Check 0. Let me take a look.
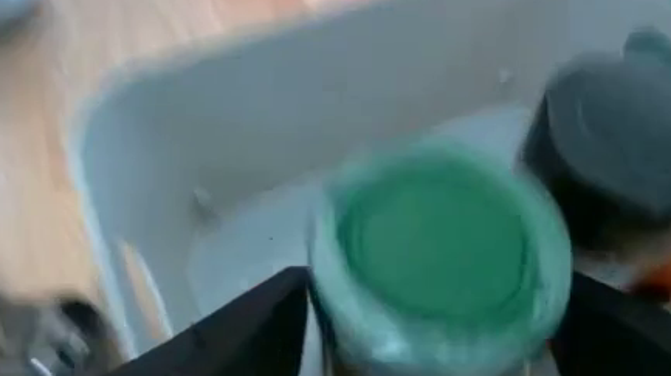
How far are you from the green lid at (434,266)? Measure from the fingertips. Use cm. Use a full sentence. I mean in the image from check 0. From the fingertips, the distance to the green lid at (434,266) comes to 2.6 cm.
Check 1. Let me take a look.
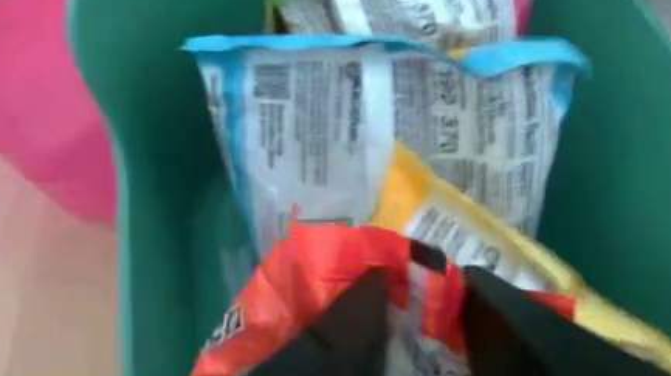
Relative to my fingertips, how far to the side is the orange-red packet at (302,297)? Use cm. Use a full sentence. For the fingers to line up with the orange-red packet at (302,297), the hand should shift 2.5 cm to the left.
